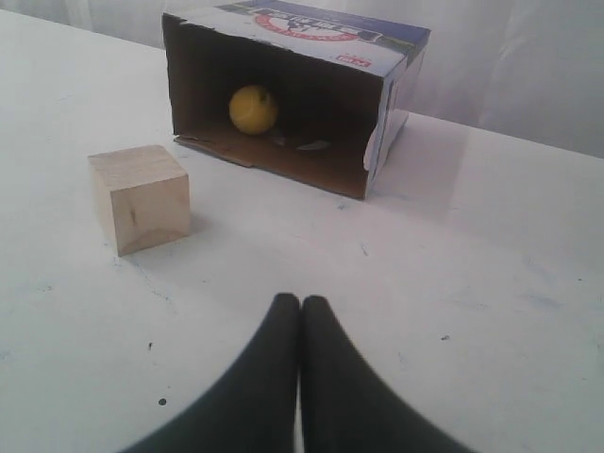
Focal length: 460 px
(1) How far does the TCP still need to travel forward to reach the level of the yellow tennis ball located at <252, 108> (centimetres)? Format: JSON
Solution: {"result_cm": 43.9}
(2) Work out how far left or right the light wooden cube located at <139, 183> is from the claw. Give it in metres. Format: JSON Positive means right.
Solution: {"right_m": -0.119}
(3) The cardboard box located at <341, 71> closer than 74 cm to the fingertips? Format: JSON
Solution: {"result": true}
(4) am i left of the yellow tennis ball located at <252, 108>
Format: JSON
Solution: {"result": false}
